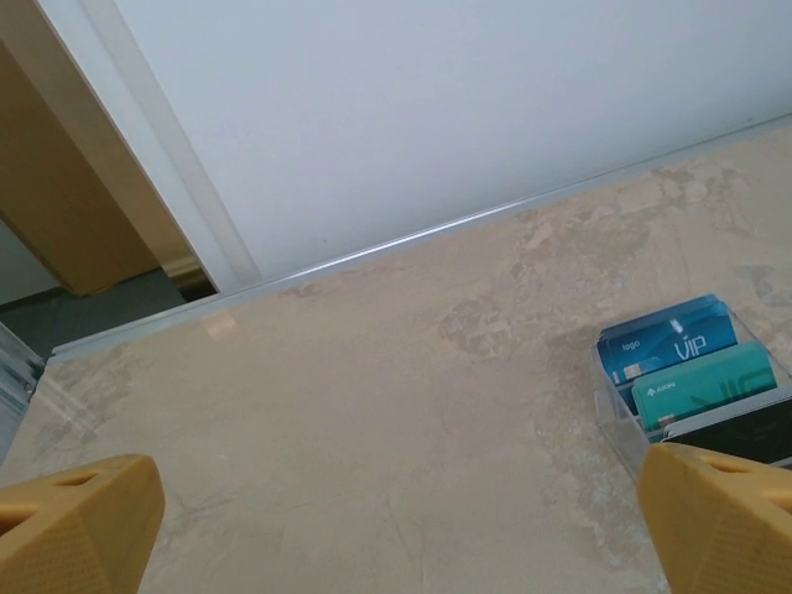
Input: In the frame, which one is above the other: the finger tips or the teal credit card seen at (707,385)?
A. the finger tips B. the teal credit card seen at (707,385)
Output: B.
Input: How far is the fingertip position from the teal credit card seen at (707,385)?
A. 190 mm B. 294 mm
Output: B.
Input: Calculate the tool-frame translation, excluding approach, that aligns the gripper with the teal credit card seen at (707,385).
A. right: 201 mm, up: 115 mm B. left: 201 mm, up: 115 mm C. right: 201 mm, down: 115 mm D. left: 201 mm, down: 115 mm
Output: C.
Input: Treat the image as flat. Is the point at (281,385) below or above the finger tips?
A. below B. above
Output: B.
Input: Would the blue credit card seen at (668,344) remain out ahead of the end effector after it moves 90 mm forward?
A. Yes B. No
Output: A.
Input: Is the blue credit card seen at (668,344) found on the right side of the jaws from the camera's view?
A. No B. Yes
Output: B.
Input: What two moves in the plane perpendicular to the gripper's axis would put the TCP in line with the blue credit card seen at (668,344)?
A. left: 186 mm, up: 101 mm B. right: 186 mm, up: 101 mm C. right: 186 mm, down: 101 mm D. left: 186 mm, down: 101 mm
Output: C.
